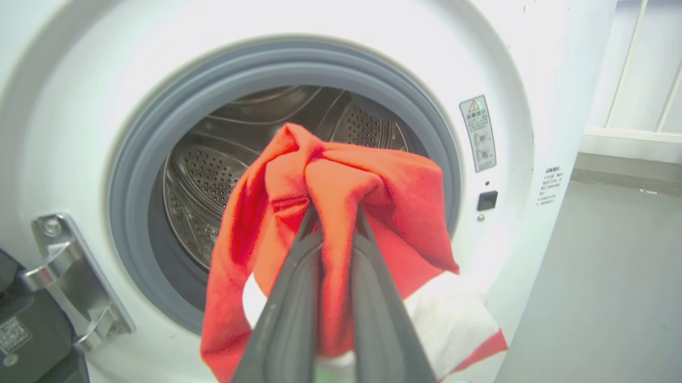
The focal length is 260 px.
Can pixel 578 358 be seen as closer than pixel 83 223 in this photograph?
No

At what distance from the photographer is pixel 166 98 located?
0.188 m

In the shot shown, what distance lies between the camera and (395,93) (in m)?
0.223

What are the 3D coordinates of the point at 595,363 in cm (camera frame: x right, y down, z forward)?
(57.8, 40.8, 55.2)

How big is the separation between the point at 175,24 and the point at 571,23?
31.9 centimetres

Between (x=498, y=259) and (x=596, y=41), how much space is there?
0.252 meters

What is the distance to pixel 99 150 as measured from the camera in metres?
0.193

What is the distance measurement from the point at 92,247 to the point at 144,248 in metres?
0.042

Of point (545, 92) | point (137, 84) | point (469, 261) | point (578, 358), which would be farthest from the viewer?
point (578, 358)

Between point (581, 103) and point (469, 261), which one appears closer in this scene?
point (581, 103)

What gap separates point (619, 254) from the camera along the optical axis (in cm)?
84.0

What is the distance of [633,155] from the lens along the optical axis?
141.3 centimetres

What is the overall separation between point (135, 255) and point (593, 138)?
2.108m

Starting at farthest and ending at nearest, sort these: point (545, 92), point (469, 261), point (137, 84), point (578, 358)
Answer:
point (578, 358) > point (469, 261) > point (545, 92) > point (137, 84)

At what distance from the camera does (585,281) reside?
0.758 m

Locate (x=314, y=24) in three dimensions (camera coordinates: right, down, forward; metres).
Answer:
(-0.020, -0.119, 0.191)

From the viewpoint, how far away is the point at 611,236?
921 mm

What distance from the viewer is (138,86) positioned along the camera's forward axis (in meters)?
0.182

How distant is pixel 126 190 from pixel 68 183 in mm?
43

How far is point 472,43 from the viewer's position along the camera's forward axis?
0.217 meters

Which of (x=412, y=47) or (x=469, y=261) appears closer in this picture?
(x=412, y=47)

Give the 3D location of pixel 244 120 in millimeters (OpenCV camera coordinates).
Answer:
(-222, -149, 605)

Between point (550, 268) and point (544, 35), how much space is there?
877 mm
